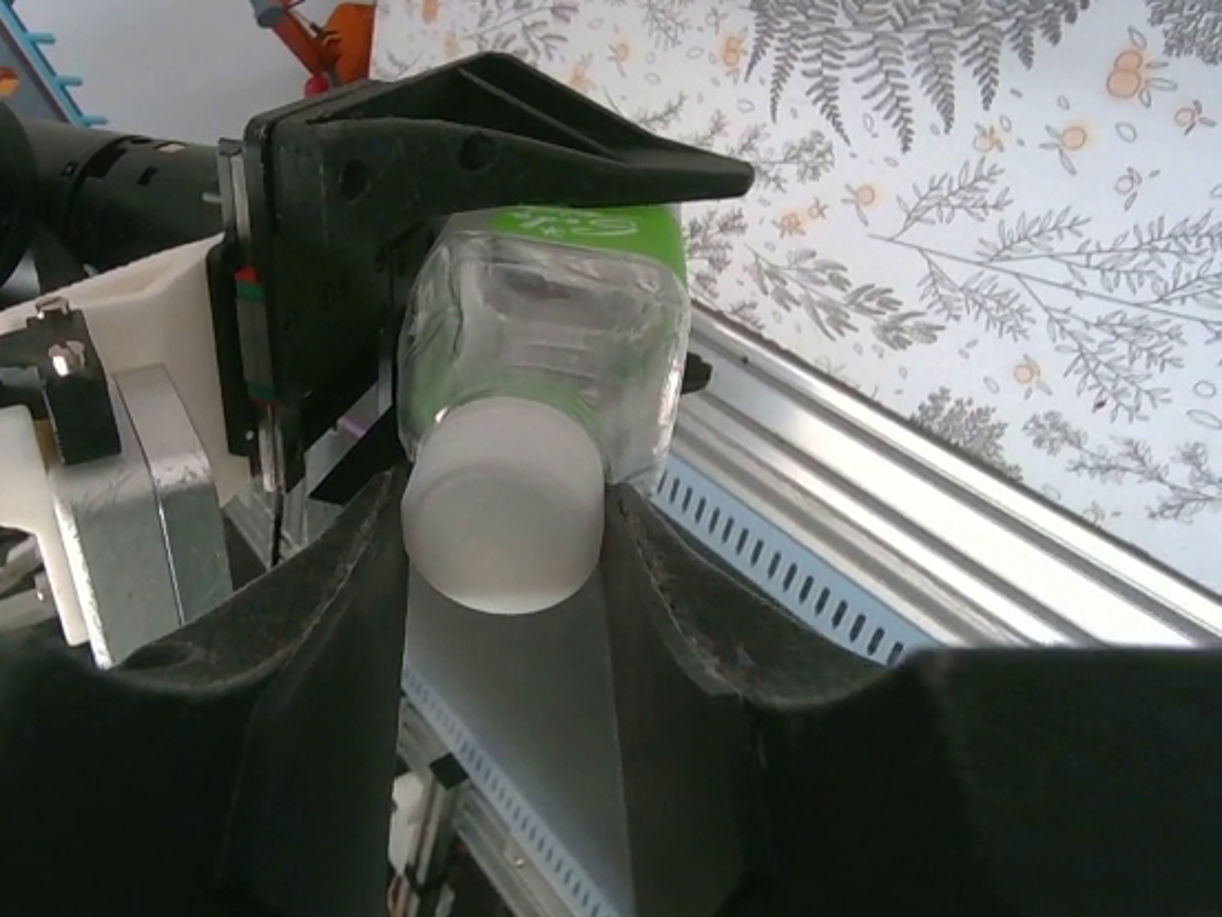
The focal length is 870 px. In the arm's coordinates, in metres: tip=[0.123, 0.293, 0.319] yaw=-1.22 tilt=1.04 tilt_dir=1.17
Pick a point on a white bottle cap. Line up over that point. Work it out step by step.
White bottle cap: at (501, 508)
Spot straight below the gripper: (1129, 319)
Gap right in the image ≈ 0.014 m (as if seen from straight overhead; perspective puts the point's pixel left of the landing spot)
Gap up in the image ≈ 0.004 m
Image right, in the arm's axes = (cos(yaw), sin(yaw)) = (cos(-1.22), sin(-1.22)) = (0.344, -0.939)
Image up, in the arm's axes = (-sin(yaw), cos(yaw)) = (0.939, 0.344)
Move = gap right · image right + gap up · image up = 0.014 · (0.344, -0.939) + 0.004 · (0.939, 0.344) = (0.009, -0.012) m
New position = tip + move = (0.123, 0.293) + (0.009, -0.012) = (0.132, 0.281) m
Length of the move = √(0.009² + (-0.012)²) = 0.015 m
Already lined up (within 0.02 m)? 0.015 < 0.02, so yes
